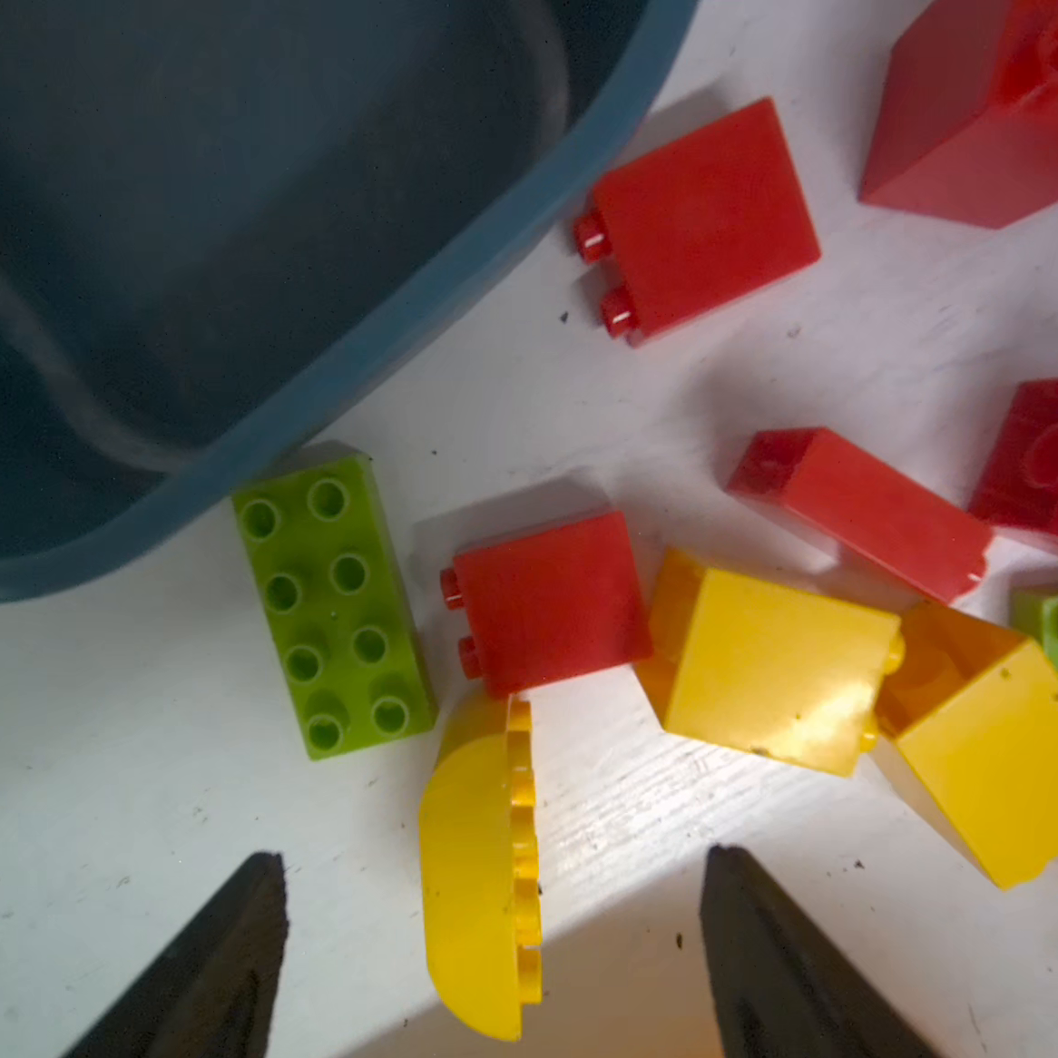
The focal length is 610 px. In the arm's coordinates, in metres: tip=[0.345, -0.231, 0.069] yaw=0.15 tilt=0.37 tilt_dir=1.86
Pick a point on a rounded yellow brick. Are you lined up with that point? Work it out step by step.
Rounded yellow brick: pixel (475, 876)
Going straight down, the gripper lands at: (510, 793)
Gap right in the image ≈ -0.007 m
Gap up in the image ≈ -0.016 m
Image right, in the arm's axes = (cos(yaw), sin(yaw)) = (cos(0.15), sin(0.15)) = (0.989, 0.149)
Image up, in the arm's axes = (-sin(yaw), cos(yaw)) = (-0.149, 0.989)
Move = gap right * image right + gap up * image up = -0.007 * (0.989, 0.149) + (-0.016) * (-0.149, 0.989) = (-0.005, -0.017) m
Target = tip + move = (0.345, -0.231) + (-0.005, -0.017) = (0.340, -0.248) m
Distance to move = sqrt((-0.005)^2 + (-0.017)^2) = 0.018 m
Lined up (within 0.02 m)? 0.018 < 0.02, so yes
